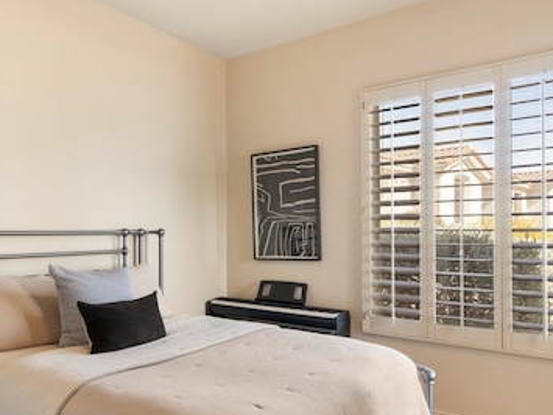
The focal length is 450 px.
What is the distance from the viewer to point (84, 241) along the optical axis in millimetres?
3004

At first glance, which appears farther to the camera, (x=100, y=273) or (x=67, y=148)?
(x=67, y=148)

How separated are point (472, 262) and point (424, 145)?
2.82 ft

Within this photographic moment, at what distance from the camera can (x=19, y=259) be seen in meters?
2.58

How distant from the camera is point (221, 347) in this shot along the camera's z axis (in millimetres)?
2174

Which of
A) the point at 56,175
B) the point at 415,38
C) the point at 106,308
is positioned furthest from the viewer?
the point at 415,38

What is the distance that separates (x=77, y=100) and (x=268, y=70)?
1.80 meters

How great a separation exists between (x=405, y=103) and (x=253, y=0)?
1.33 metres

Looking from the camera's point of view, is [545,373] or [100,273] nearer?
[100,273]

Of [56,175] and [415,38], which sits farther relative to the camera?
[415,38]

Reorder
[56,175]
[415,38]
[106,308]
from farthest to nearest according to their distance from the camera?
[415,38], [56,175], [106,308]

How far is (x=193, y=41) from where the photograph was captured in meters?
3.93

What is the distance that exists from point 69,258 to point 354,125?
2372 millimetres

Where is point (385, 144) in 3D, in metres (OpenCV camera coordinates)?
(0.79, -0.47, 3.51)

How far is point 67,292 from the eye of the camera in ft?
7.22

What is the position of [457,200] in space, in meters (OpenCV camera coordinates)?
(1.19, -0.04, 3.22)

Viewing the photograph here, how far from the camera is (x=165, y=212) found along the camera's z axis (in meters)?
3.67

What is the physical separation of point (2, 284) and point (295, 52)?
9.76ft

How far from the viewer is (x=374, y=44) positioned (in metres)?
3.61

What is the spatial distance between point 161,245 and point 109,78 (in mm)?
1331

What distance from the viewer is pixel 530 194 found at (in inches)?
118

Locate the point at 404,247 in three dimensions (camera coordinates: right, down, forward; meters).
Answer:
(0.89, 0.29, 3.37)

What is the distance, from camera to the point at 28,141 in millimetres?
2671
